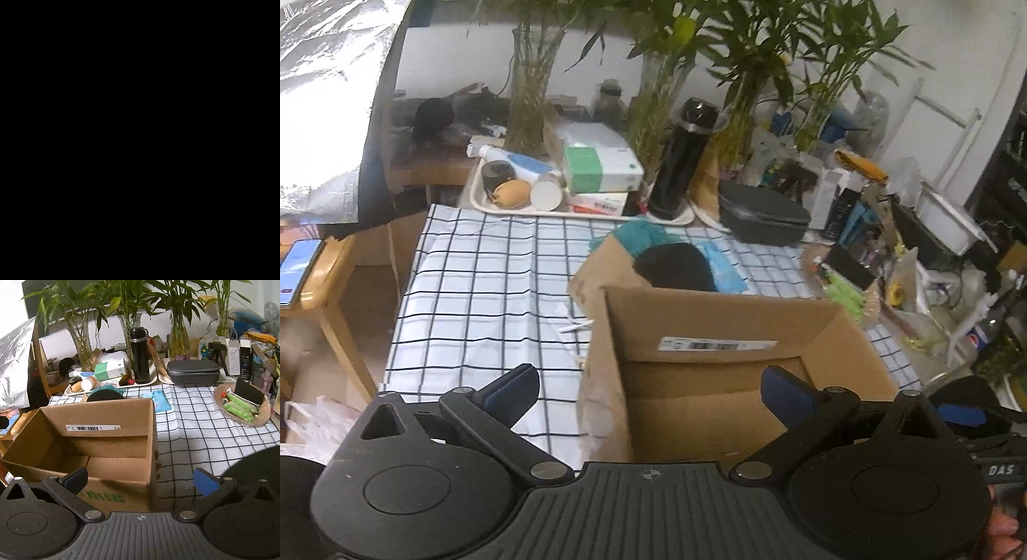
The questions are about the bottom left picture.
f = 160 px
**Tell me the distance from the viewpoint to the black sponge at (248,391). I need it in centimetres.**
48.2 cm.

**How far does the camera sit from the light blue packet at (161,402) (centimetres)?**
54.6 cm.

**Which is nearest the camera out of the tray at (154,378) and the plate at (266,414)?**
The plate.

